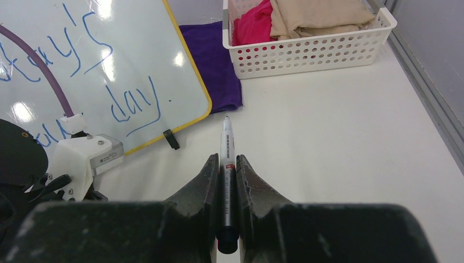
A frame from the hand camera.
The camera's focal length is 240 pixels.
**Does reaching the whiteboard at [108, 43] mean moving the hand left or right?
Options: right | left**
left

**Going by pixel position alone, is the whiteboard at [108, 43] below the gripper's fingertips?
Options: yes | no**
no

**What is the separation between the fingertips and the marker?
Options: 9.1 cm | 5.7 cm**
5.7 cm

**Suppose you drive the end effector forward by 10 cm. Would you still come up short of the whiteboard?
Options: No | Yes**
Yes

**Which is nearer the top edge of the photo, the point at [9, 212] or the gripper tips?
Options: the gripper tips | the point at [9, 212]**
the gripper tips

